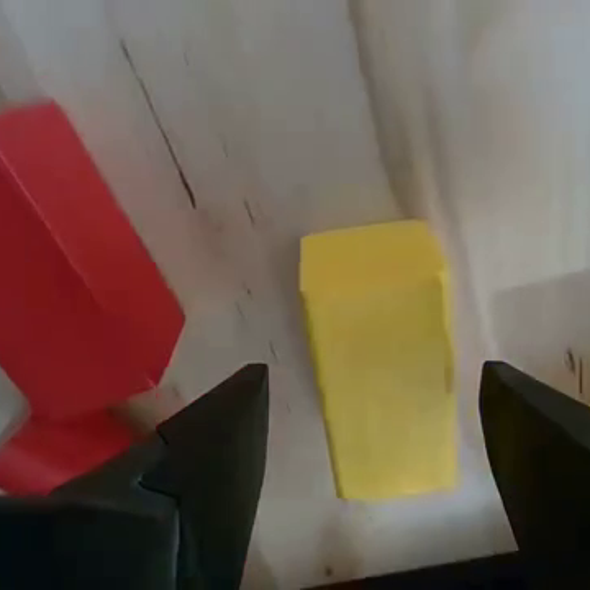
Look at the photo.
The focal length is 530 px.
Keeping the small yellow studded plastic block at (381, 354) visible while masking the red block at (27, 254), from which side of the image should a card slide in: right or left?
left
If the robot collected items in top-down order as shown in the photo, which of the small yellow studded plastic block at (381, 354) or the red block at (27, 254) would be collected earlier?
the red block
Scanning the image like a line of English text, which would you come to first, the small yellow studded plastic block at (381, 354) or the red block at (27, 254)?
the red block
